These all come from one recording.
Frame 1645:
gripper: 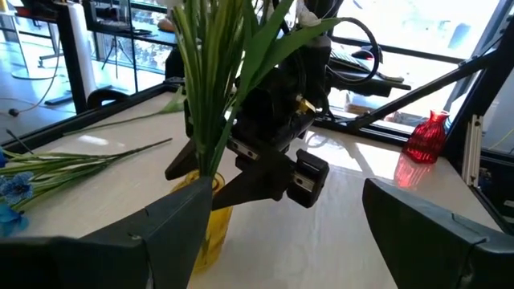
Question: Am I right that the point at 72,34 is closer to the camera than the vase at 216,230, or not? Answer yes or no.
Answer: No.

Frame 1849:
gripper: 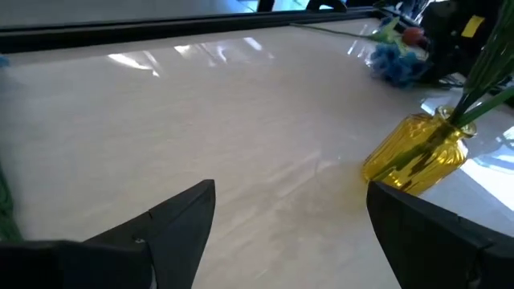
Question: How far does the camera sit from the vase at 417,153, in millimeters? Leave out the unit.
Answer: 237

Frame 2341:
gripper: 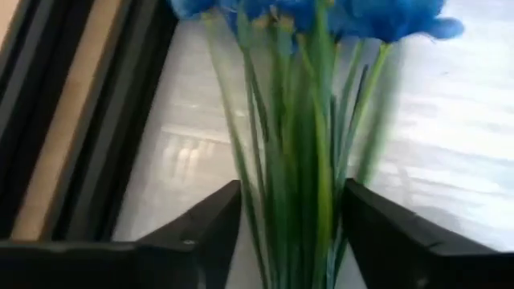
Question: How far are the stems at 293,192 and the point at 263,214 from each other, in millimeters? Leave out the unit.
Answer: 16

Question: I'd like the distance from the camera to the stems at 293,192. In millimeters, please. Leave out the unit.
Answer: 105

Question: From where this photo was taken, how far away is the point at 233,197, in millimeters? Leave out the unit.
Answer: 90

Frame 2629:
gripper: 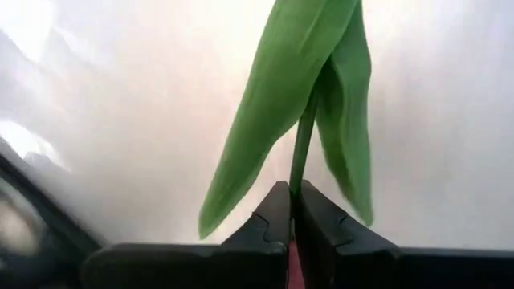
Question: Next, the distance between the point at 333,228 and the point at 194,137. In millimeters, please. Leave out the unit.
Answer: 145

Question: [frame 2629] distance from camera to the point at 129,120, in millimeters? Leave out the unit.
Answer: 208

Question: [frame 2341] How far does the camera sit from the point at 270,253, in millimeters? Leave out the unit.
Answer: 105

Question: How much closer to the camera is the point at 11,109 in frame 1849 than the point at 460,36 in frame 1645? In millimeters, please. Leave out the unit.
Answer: 2451

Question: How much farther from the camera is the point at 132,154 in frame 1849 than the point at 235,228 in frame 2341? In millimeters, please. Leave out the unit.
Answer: 132

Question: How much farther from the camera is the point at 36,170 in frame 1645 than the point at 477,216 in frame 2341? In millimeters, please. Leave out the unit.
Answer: 237

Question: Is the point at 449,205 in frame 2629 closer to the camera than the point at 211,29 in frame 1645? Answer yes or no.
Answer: Yes.

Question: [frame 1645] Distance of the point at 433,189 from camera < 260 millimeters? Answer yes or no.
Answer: No.

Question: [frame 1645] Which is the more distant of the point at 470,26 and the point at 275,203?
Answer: point at 470,26

